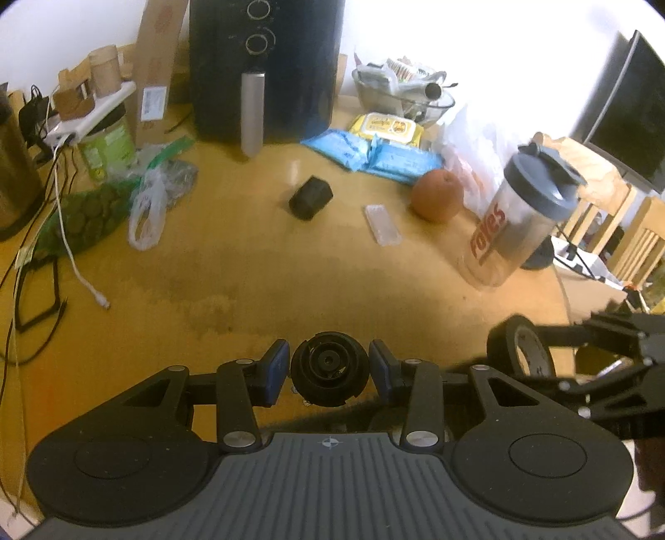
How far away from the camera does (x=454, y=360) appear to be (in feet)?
1.031

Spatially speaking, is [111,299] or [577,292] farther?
[577,292]

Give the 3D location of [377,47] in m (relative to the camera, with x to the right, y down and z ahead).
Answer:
(0.119, -0.570, 0.601)

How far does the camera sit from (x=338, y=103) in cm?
63.3

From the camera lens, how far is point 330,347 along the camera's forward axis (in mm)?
143

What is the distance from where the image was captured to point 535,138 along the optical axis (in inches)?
17.63

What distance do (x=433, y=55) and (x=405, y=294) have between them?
0.681 metres

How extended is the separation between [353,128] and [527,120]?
73.0 centimetres

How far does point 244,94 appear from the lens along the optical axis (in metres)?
0.355

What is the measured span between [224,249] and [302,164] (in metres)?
0.205

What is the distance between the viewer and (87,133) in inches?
11.42

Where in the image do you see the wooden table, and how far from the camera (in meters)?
[290,266], 0.356 meters

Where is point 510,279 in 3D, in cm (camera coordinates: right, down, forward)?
(26.3, 0.3, 39.5)

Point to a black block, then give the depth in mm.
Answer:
(311,198), 373 mm

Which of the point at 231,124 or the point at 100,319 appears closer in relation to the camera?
the point at 100,319

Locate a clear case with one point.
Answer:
(382, 224)

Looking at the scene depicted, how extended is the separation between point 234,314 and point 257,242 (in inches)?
3.94

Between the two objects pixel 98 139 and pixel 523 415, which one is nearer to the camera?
pixel 523 415

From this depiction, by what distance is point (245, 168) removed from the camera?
1.478 ft

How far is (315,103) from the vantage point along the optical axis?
457 millimetres
